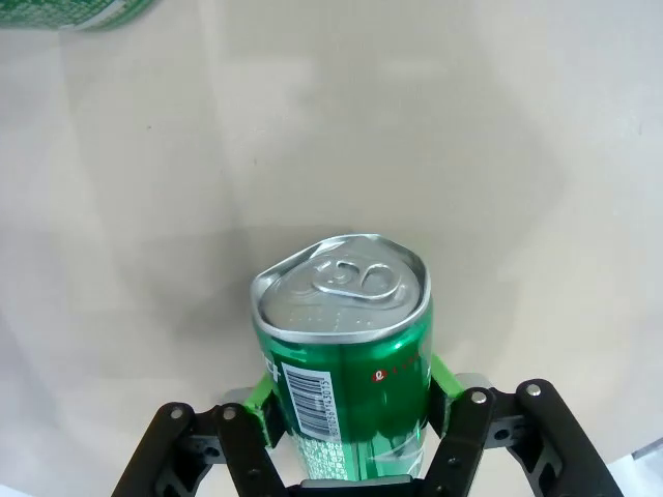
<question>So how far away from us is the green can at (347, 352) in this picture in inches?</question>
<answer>3.4</answer>
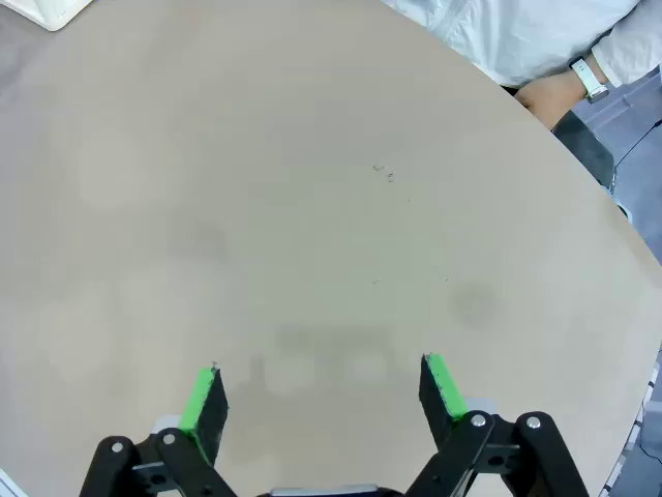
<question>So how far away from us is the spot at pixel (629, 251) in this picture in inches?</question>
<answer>13.5</answer>
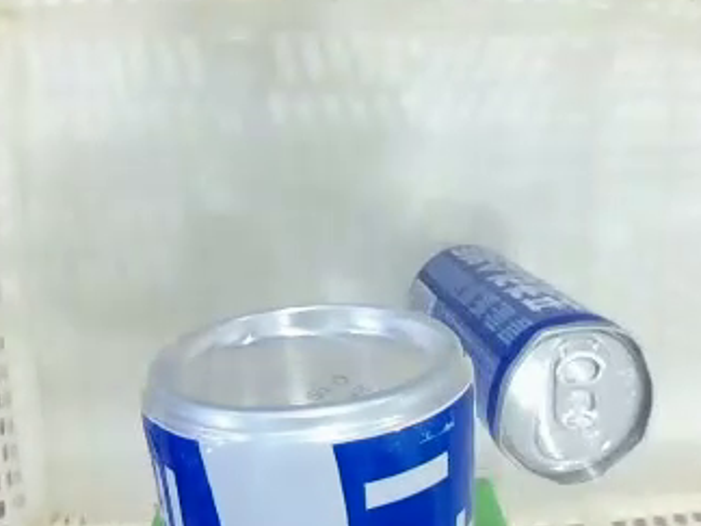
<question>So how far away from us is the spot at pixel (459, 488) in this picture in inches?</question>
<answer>4.4</answer>
